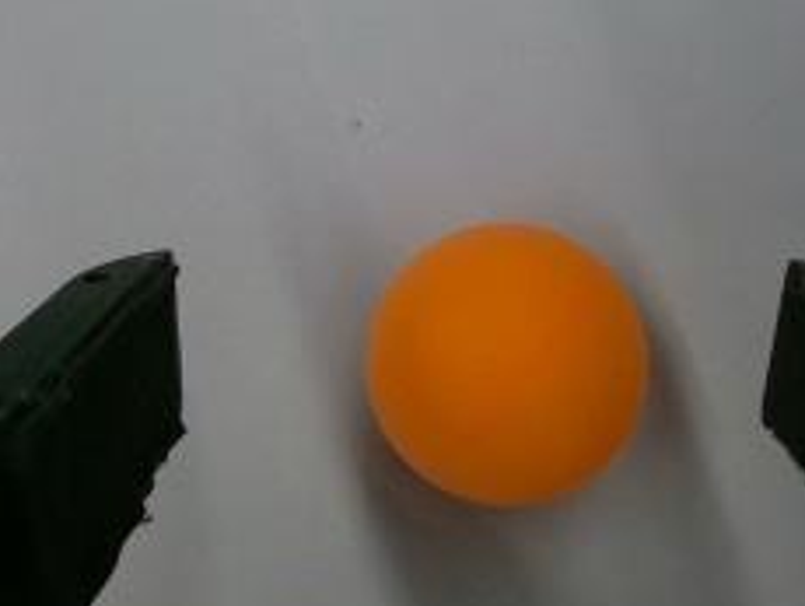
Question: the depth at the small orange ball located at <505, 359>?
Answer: 0.096 m

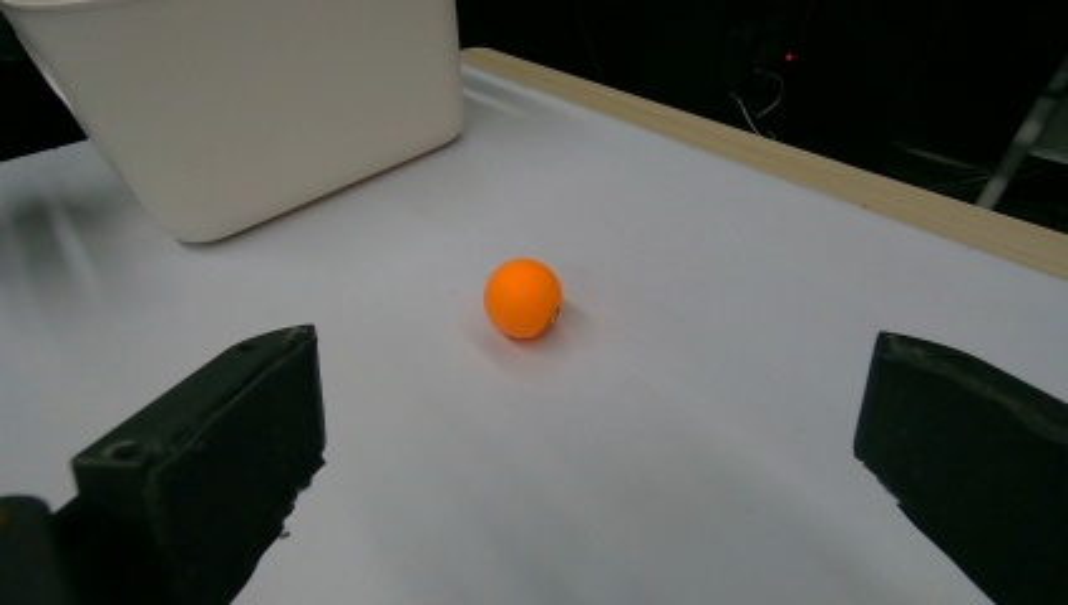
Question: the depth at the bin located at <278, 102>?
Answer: 0.336 m

